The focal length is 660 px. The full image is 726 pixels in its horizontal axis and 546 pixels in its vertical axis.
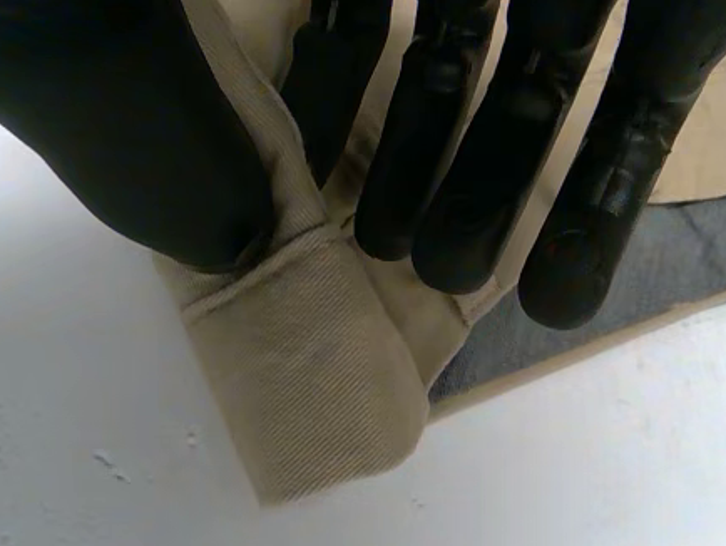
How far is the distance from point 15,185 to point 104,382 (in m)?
0.04

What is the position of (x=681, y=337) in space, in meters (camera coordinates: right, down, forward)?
(0.098, 0.020, 0.201)

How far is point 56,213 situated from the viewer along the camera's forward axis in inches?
5.15

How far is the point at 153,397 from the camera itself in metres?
0.13

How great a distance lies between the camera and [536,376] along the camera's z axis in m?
0.17

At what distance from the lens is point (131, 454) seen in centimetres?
12.2

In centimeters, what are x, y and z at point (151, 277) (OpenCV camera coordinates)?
(-4.3, 0.1, 13.4)

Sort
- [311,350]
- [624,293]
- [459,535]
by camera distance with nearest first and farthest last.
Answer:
[311,350] < [459,535] < [624,293]

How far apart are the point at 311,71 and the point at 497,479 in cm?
10.2

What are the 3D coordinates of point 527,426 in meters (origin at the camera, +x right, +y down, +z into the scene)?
(0.042, 0.039, 0.166)

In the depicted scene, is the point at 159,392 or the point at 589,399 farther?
the point at 589,399

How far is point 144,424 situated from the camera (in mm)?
125

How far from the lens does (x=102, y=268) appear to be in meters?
0.13

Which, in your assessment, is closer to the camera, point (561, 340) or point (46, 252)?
point (46, 252)

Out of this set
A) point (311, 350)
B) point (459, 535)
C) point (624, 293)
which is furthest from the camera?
point (624, 293)

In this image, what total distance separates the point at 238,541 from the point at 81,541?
0.03 meters

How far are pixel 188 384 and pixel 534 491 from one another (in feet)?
0.29

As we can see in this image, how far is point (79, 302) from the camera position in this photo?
5.00 inches

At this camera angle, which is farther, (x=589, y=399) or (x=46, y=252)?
(x=589, y=399)

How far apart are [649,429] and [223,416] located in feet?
0.40

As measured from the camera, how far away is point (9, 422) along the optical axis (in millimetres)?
116

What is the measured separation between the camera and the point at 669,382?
7.57 inches

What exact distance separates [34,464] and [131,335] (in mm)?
29
